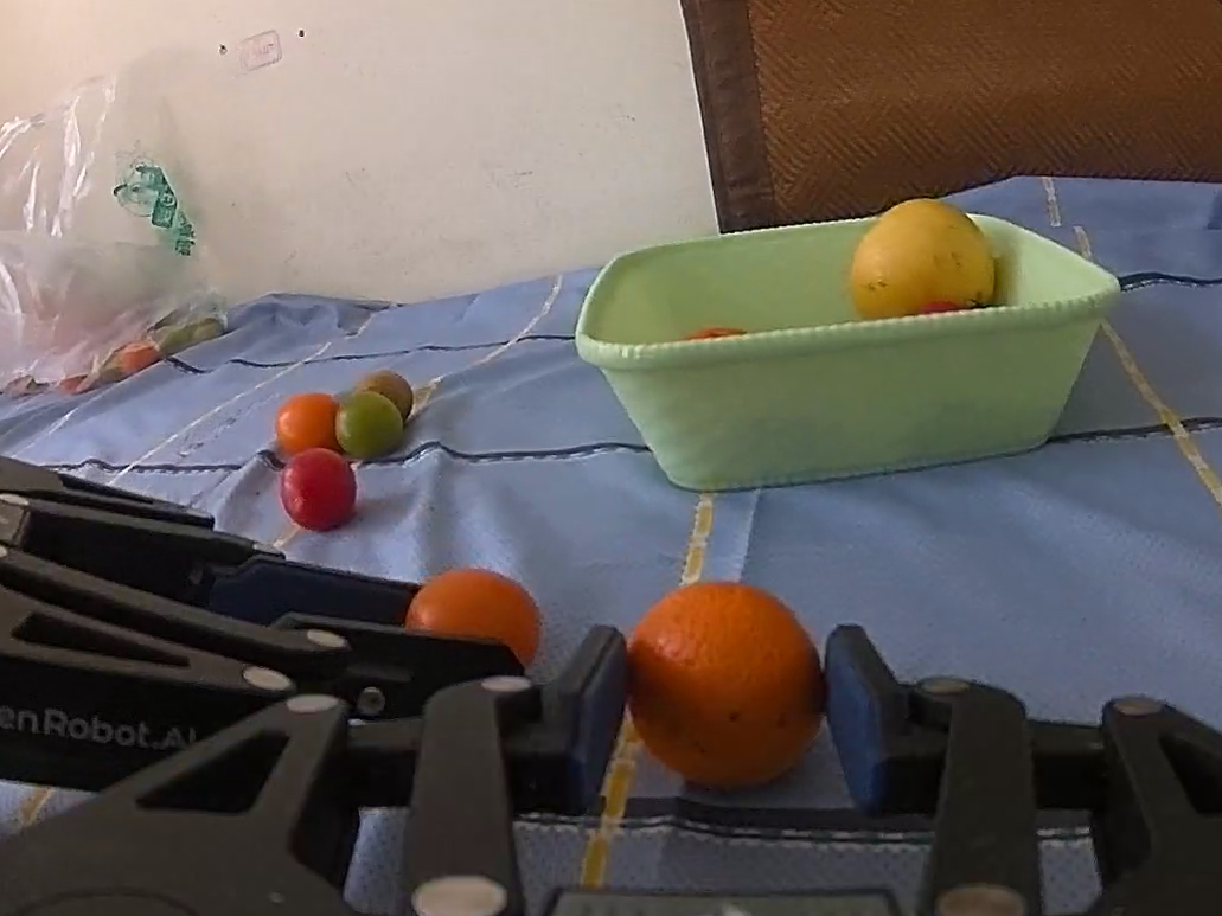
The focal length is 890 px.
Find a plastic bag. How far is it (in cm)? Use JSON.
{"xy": [71, 263], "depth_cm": 48.6}
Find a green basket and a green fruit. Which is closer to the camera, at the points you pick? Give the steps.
Green basket: pixel (821, 391), depth ~ 24.8 cm
Green fruit: pixel (368, 418), depth ~ 33.4 cm
Comparison: 24.8 < 33.4
Closer to the camera: green basket
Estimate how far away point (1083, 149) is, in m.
0.46
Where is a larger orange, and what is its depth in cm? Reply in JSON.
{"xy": [723, 664], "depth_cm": 13.6}
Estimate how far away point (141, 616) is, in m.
0.11
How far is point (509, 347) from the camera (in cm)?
46.4
